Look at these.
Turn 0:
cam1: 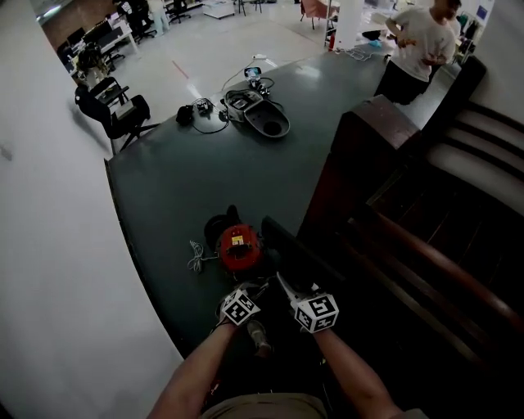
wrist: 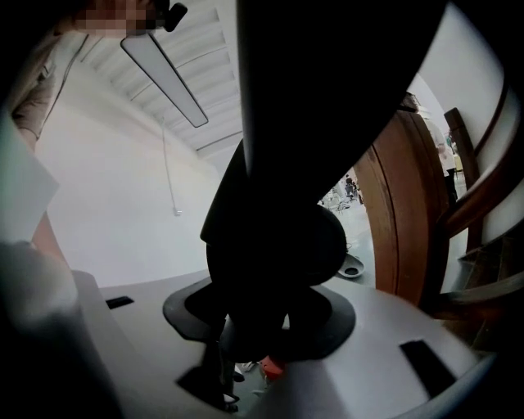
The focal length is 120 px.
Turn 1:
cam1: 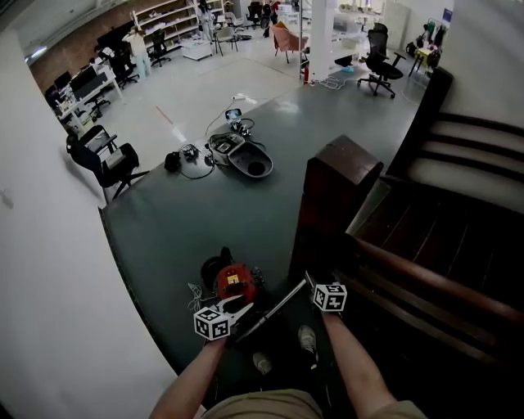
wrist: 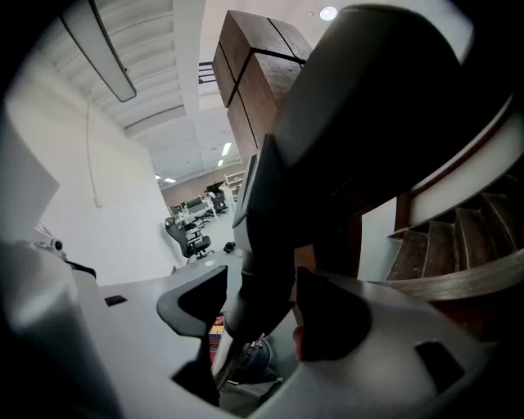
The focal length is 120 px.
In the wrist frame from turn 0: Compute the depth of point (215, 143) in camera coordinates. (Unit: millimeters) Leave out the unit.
2206
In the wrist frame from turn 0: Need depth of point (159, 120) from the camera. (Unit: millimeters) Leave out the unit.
1162
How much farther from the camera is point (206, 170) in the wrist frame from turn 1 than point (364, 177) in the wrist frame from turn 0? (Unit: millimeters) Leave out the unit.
4649
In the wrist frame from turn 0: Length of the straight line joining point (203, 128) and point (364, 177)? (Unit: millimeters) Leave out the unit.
2277
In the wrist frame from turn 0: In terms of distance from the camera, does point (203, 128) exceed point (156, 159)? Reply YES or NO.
YES
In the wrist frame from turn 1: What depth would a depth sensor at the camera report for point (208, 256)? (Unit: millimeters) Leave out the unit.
2098
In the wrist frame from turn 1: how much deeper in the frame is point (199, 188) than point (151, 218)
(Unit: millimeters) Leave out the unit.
3118
